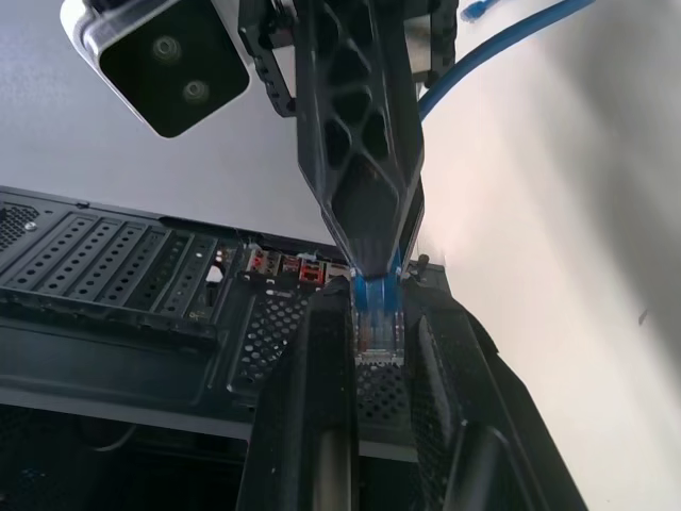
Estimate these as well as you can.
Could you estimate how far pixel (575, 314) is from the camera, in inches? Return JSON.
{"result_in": 7.8}
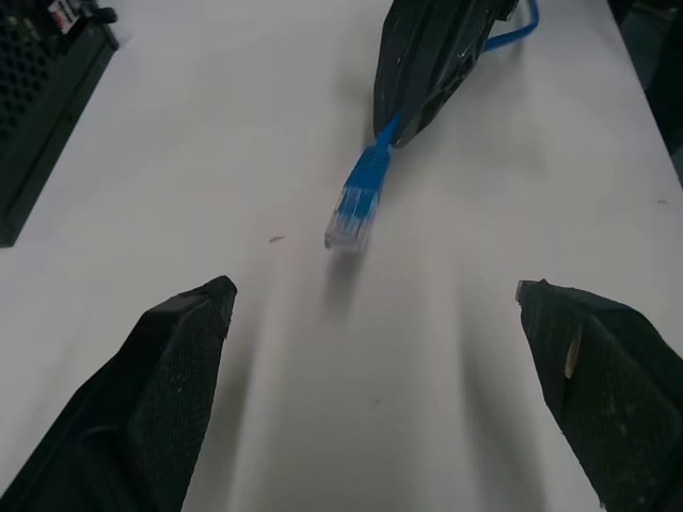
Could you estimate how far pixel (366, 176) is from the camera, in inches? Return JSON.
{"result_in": 5.5}
